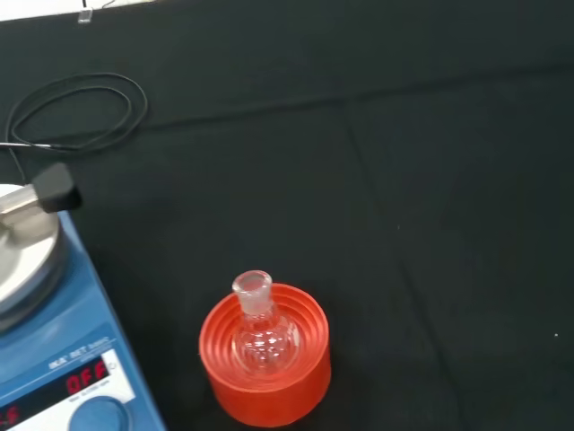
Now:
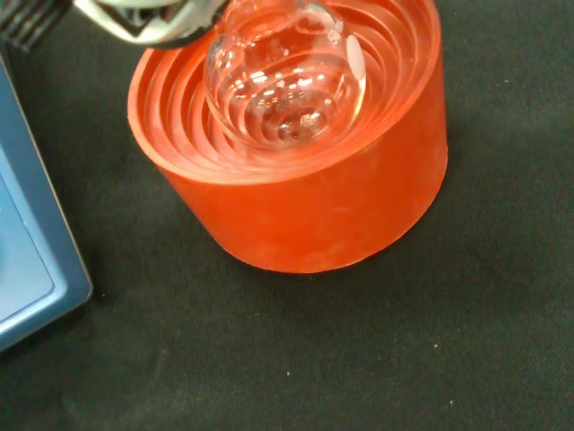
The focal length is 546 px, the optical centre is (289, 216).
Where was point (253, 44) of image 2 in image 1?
[256, 330]
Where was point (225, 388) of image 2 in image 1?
out of view
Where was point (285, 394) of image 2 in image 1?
out of view
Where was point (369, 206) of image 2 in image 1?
[299, 400]
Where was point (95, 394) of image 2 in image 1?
out of view
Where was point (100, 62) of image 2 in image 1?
[152, 301]
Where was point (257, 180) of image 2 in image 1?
[259, 390]
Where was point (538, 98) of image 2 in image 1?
[368, 347]
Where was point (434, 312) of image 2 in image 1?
out of view
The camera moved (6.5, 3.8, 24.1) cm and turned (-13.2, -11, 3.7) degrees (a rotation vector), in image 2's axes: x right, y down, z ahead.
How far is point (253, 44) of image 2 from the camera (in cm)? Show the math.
Same point in image 1: (256, 330)
Lens distortion: small
Corrected for the turn = (256, 330) rotated by (13.2, 11, -3.7) degrees = (365, 201)
Shift in y = 201 - 44 = 157 px
Pixels from centre = 201 - 216 = -15 px
Depth = (focal length × move down - pixels from centre × move ahead) / shift = (546 × 3.8 - (-15) × 24.1) / 157 = (2074.8 - (-361.5)) / 157 = 2436.3 / 157 = 15.5 cm
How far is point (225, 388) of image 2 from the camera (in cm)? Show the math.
Same point in image 1: out of view, so can't triangulate
Estimated depth ≈ 16.7 cm
